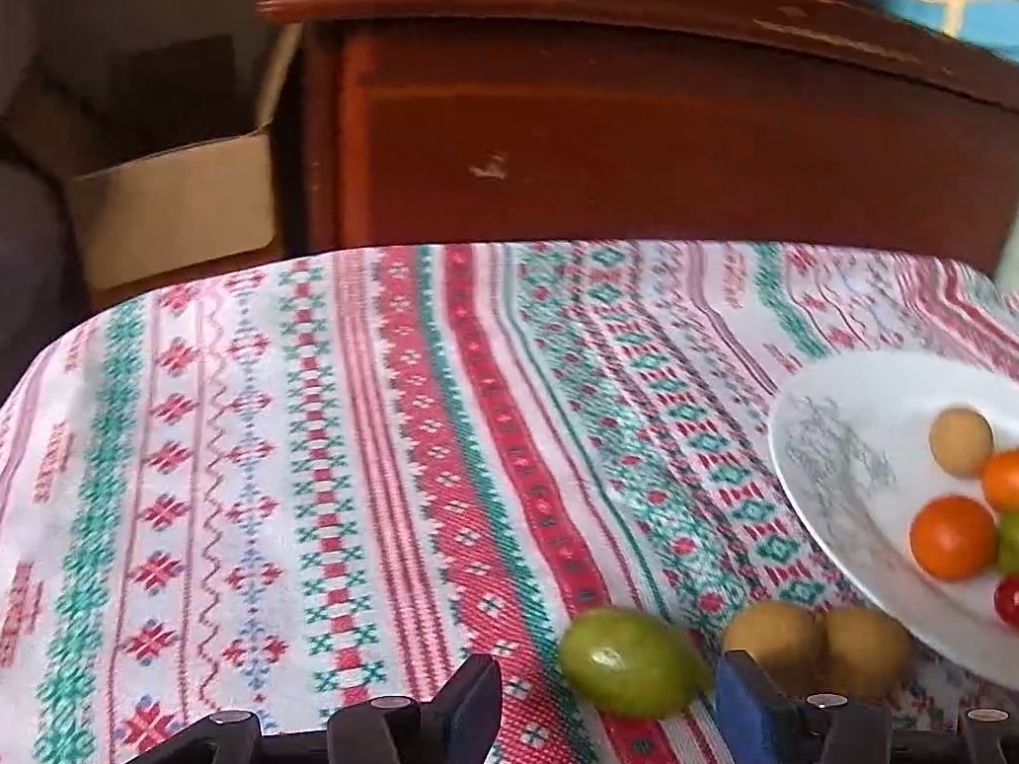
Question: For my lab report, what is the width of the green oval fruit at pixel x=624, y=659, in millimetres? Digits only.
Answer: 36

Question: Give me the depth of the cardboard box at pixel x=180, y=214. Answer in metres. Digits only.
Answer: 0.345

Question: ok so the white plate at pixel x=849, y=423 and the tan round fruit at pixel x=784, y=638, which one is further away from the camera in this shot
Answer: white plate

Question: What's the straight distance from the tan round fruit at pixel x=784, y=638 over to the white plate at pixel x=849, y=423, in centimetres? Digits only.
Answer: 13.8

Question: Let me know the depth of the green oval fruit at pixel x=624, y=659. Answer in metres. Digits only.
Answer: 0.174

